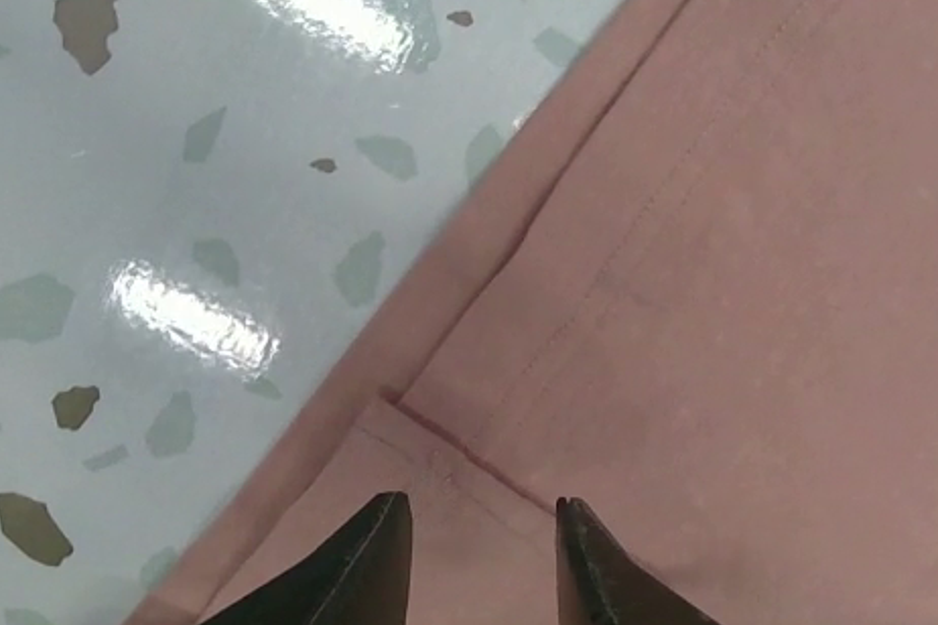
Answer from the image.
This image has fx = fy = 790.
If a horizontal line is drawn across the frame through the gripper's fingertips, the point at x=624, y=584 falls below it.
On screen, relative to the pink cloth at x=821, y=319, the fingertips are lower.
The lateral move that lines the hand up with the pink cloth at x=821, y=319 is 8 cm right.
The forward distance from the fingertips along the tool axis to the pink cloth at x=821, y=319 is 6 cm.
